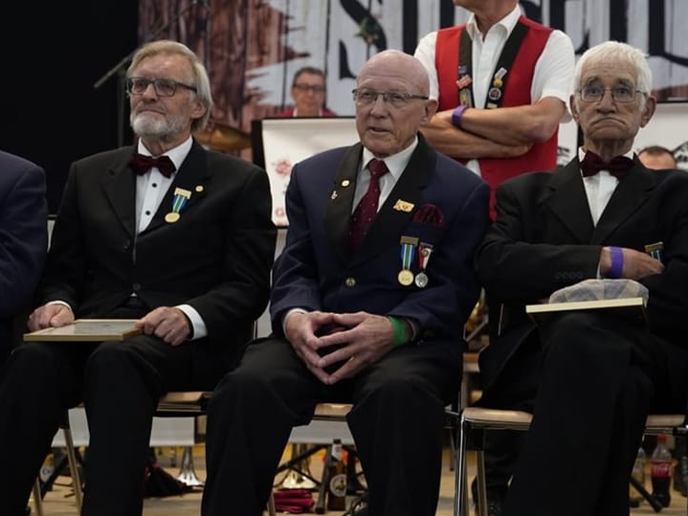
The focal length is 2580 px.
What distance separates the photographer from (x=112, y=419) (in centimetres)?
702

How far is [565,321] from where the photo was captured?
654cm

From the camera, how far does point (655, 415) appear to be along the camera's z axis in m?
6.87

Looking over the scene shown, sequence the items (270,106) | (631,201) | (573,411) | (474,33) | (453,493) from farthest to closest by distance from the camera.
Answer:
1. (270,106)
2. (453,493)
3. (474,33)
4. (631,201)
5. (573,411)

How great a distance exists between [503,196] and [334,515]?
2592mm

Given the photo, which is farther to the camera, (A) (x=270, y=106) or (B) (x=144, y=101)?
(A) (x=270, y=106)

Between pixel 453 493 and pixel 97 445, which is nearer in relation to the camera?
pixel 97 445

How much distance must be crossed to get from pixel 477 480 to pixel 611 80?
1.30 m

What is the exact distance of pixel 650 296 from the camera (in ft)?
23.1

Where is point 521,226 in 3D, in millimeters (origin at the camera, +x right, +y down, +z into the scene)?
(529, -94, 7707)

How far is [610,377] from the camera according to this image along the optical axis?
637cm

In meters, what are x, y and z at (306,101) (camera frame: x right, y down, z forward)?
(-0.22, -0.91, 15.08)

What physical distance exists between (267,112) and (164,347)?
9234 mm

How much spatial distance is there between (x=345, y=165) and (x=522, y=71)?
135 centimetres

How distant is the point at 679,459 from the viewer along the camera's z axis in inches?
475

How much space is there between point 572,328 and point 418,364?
26.6 inches

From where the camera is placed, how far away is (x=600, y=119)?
7.69m

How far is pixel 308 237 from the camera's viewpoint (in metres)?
7.86

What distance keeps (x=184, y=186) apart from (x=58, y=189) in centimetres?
816

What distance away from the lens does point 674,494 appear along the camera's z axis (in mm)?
12072

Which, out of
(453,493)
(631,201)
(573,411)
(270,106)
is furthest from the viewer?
(270,106)

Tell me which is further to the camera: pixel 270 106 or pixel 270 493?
pixel 270 106

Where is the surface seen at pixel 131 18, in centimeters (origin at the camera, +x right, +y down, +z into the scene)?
(-137, -154, 1667)
